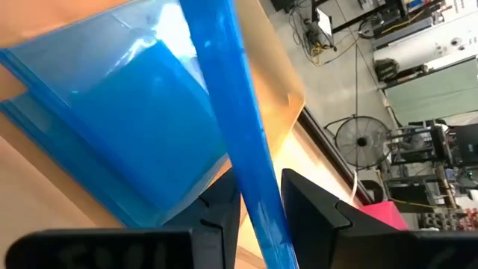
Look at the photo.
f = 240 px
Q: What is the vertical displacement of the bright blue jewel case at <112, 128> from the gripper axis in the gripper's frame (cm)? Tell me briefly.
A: A correction of 0.9cm up.
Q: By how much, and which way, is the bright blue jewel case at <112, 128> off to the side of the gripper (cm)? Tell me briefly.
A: For the bright blue jewel case at <112, 128>: 9.1cm left.
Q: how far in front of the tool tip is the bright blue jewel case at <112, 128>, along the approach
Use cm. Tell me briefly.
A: Around 4.7cm forward.
